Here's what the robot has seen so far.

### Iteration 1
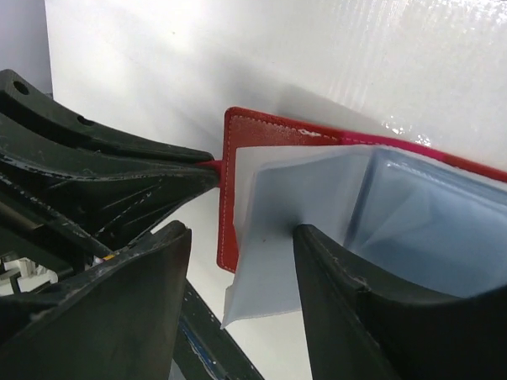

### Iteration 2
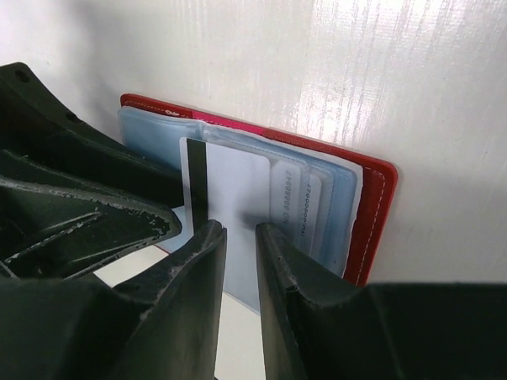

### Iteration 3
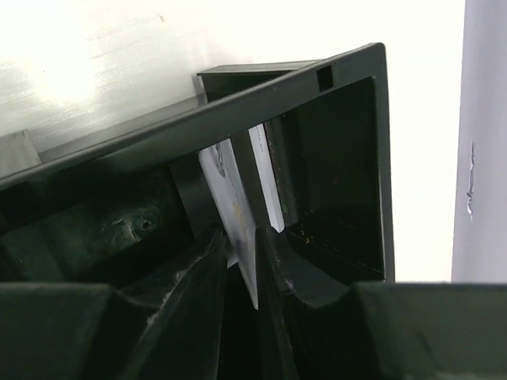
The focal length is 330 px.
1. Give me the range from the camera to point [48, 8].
12 centimeters
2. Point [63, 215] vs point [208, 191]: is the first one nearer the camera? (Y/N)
Y
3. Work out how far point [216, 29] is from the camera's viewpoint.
16 centimeters
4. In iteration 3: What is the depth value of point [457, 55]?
31 centimeters
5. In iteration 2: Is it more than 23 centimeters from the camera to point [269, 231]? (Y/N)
N
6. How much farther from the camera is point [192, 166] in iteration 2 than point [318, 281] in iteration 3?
8 centimeters
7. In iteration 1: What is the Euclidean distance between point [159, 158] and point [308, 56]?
10 centimeters
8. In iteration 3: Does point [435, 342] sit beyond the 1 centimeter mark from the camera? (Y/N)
Y
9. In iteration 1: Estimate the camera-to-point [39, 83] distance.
57 centimeters
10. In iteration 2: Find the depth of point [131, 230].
16 centimeters
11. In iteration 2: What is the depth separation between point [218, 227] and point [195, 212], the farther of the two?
4 centimeters
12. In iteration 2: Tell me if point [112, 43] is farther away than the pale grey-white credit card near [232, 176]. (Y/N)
Y
